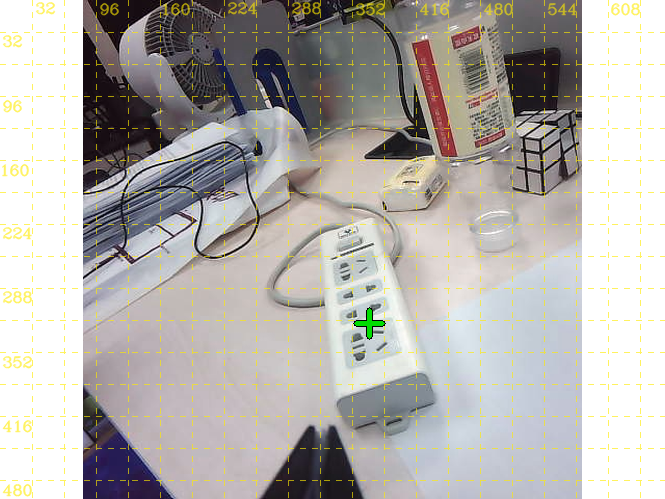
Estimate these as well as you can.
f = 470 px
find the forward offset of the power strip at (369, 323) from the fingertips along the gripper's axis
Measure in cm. roughly 17 centimetres
